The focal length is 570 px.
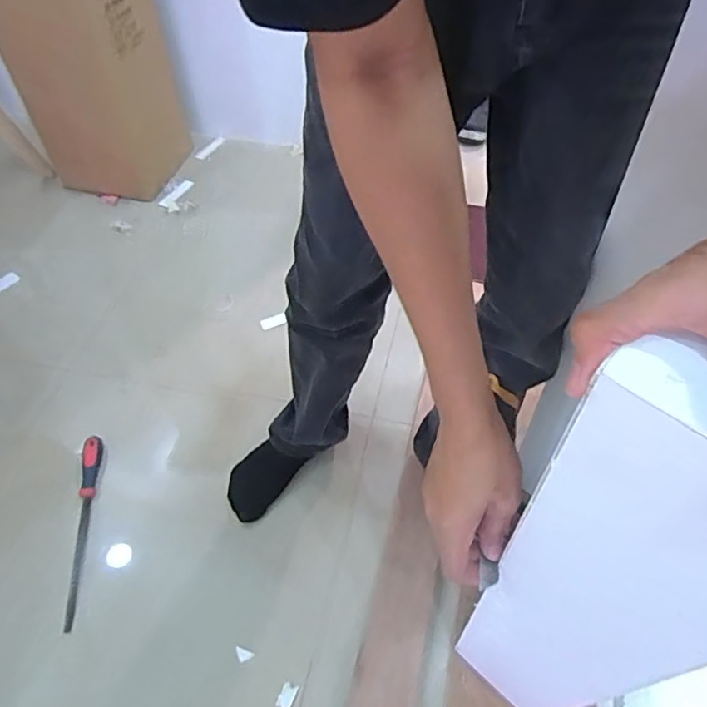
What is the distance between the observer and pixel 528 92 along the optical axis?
0.496m

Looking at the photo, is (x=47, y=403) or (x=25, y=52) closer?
(x=47, y=403)

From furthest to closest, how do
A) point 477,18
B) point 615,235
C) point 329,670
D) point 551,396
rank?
point 329,670
point 551,396
point 615,235
point 477,18

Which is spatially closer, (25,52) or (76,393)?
(76,393)

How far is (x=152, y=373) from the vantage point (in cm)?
110.4

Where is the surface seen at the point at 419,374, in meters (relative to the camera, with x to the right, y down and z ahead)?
(0.122, 0.039, 1.056)

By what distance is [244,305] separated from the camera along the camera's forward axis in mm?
1189

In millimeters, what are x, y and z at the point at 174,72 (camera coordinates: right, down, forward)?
(-440, -690, 1404)

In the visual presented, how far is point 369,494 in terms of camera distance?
936 millimetres

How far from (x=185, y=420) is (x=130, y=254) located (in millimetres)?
531

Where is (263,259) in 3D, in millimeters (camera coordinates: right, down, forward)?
(-197, -204, 1247)

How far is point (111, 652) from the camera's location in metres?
0.784

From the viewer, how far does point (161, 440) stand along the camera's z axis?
100.6cm

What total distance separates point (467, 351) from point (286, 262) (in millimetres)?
895

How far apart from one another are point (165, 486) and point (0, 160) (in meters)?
1.279

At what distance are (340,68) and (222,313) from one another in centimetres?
92.9

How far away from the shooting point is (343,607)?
823mm

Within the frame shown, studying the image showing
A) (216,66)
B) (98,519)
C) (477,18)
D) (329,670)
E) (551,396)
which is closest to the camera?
(477,18)

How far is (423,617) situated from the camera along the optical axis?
30.69 inches

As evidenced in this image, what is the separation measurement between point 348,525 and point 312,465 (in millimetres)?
118

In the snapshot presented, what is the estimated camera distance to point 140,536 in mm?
886

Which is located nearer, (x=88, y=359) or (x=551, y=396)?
(x=551, y=396)

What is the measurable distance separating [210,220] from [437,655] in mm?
1037
